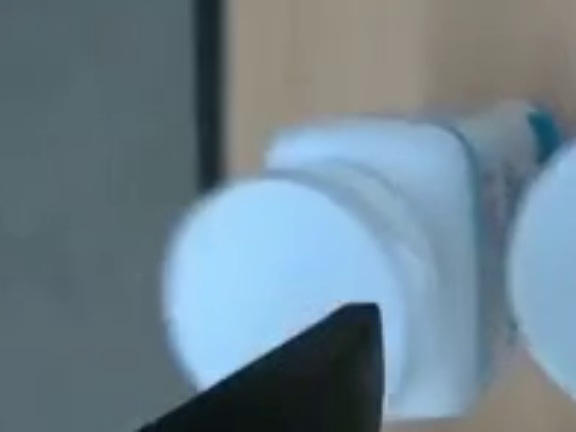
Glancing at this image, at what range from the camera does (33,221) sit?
4.185ft

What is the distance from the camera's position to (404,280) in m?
0.12

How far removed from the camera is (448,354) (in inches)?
5.35

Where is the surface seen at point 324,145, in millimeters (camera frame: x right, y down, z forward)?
(6, -11, 151)

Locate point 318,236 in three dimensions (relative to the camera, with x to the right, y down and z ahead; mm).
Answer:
(5, 3, 128)

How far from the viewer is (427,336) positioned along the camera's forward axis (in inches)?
5.13

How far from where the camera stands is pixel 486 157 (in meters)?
0.15

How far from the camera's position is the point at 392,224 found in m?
0.13

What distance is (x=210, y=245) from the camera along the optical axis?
138 mm

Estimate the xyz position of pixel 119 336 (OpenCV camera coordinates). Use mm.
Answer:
(-193, 145, 1239)

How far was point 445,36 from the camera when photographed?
0.21m

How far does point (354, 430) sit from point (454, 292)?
0.148 ft

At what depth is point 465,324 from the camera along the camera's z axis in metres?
0.14

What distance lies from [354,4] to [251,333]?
104 millimetres
